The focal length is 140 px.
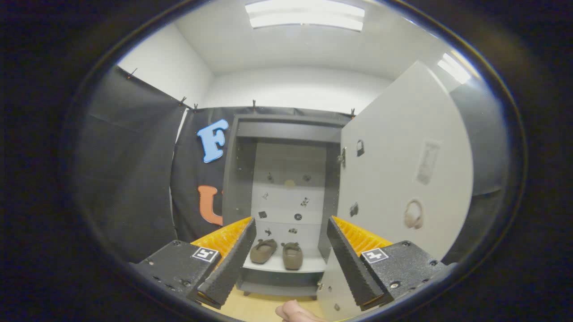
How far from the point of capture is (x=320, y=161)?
2.326ft

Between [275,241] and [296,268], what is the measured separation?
0.214 metres

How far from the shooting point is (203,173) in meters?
0.878

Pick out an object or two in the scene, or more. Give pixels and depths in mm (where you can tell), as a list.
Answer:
- wooden floor (259, 306)
- low shelf (309, 264): 449 mm
- shoe cabinet (286, 129): 465 mm

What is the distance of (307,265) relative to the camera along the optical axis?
1.450ft

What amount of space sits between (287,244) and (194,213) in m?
0.717

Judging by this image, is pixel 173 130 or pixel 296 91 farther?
pixel 296 91

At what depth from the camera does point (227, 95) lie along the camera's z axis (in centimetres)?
154.4

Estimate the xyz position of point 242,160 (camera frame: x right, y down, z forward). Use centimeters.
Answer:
(-18.6, -0.8, 54.1)

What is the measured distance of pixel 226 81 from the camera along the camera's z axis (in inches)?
63.60

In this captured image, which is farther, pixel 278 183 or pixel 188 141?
pixel 188 141

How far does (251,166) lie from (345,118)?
2.628 ft

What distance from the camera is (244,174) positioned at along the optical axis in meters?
0.559

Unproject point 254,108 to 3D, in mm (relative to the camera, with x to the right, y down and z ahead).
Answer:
(-261, -451, 964)

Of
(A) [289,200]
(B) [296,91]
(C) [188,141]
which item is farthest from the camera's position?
(B) [296,91]

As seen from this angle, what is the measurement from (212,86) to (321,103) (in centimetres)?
162.0

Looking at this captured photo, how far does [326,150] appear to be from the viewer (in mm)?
724

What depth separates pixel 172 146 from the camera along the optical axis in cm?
83.2
